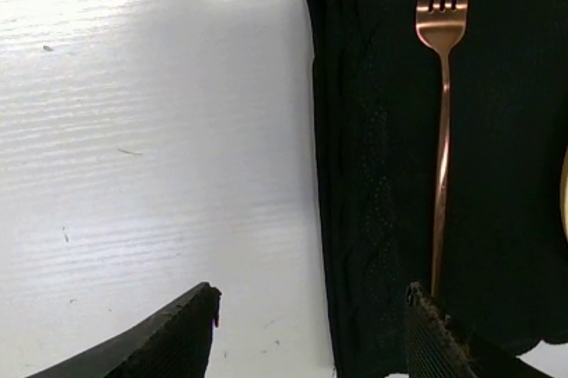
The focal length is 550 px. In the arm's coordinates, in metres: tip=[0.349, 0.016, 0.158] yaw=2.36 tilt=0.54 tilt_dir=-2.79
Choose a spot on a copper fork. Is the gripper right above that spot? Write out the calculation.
Copper fork: at (441, 13)
Spot straight below the gripper: (246, 154)
Gap right in the image ≈ 0.096 m
Gap up in the image ≈ 0.068 m
Image right, in the arm's axes = (cos(yaw), sin(yaw)) = (cos(2.36), sin(2.36)) = (-0.710, 0.704)
Image up, in the arm's axes = (-sin(yaw), cos(yaw)) = (-0.704, -0.710)
Move = gap right × image right + gap up × image up = 0.096 × (-0.710, 0.704) + 0.068 × (-0.704, -0.710) = (-0.116, 0.019) m
Goal = tip + move = (0.349, 0.016) + (-0.116, 0.019) = (0.233, 0.035) m
Length of the move = √((-0.116)² + 0.019²) = 0.118 m
Lined up (within 0.02 m)? 0.118 ≥ 0.02, so no
